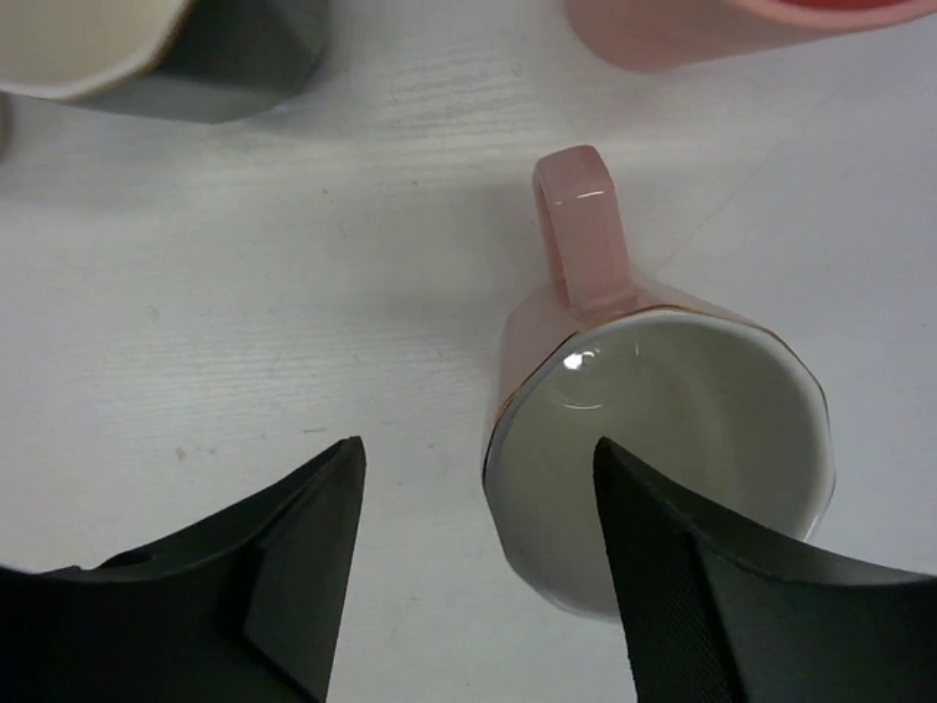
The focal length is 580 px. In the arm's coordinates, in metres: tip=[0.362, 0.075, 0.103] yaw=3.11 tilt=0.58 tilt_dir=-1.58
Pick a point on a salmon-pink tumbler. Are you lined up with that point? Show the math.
Salmon-pink tumbler: pixel (704, 22)
Where the gripper would land: (481, 336)
Offset right in the picture ≈ 0.048 m
Offset up in the picture ≈ 0.093 m
Picture right, in the arm's axes = (cos(yaw), sin(yaw)) = (cos(3.11), sin(3.11)) = (-1.000, 0.032)
Picture up, in the arm's axes = (-sin(yaw), cos(yaw)) = (-0.032, -1.000)
Move = offset right × picture right + offset up × picture up = 0.048 × (-1.000, 0.032) + 0.093 × (-0.032, -1.000) = (-0.051, -0.091) m
Goal = tip + move = (0.362, 0.075) + (-0.051, -0.091) = (0.311, -0.016) m
Length of the move = √((-0.051)² + (-0.091)²) = 0.104 m
Lined up (within 0.02 m)? 0.104 ≥ 0.02, so no
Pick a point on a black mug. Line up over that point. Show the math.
Black mug: pixel (176, 51)
Where the gripper would land: (481, 336)
Offset right in the picture ≈ -0.058 m
Offset up in the picture ≈ 0.086 m
Picture right, in the arm's axes = (cos(yaw), sin(yaw)) = (cos(3.11), sin(3.11)) = (-1.000, 0.032)
Picture up, in the arm's axes = (-sin(yaw), cos(yaw)) = (-0.032, -1.000)
Move = offset right × picture right + offset up × picture up = -0.058 × (-1.000, 0.032) + 0.086 × (-0.032, -1.000) = (0.055, -0.088) m
Goal = tip + move = (0.362, 0.075) + (0.055, -0.088) = (0.417, -0.013) m
Length of the move = √(0.055² + (-0.088)²) = 0.104 m
Lined up before moving (within 0.02 m)? 0.104 ≥ 0.02, so no
